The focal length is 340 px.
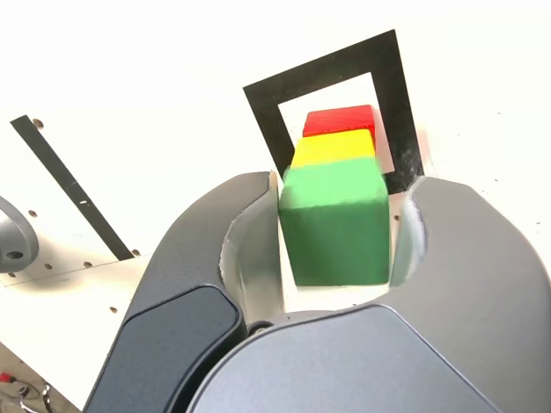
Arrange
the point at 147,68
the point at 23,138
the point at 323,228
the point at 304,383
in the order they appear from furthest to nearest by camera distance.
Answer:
the point at 23,138 → the point at 147,68 → the point at 323,228 → the point at 304,383

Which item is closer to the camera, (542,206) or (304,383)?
(304,383)

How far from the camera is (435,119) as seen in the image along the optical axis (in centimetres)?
21.8

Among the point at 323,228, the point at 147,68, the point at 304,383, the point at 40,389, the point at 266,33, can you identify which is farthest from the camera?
the point at 40,389

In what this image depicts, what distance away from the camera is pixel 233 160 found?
0.843 ft

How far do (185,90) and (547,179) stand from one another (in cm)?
25.0

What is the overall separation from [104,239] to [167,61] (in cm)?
18.6

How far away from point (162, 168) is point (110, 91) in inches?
2.57

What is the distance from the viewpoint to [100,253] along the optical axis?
1.108 ft

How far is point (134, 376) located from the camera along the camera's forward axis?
60 mm

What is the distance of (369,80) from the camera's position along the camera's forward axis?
0.694 feet

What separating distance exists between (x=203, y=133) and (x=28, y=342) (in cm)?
42.4

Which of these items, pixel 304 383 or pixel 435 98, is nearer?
pixel 304 383

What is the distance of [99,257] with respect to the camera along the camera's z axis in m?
0.34

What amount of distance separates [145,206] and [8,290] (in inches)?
9.78

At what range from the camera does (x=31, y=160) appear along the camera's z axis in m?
0.29

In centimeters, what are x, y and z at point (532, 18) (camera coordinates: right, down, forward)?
(13.7, -10.0, 18.2)

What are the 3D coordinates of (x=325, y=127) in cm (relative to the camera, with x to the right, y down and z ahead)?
(2.8, -4.5, 19.5)

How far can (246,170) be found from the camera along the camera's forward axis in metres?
0.26

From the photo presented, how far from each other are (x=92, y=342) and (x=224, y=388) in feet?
1.52

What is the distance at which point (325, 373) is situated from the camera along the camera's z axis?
5.3cm

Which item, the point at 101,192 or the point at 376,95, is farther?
the point at 101,192

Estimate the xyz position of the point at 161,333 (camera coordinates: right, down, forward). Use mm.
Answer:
(-22, 25, 66)
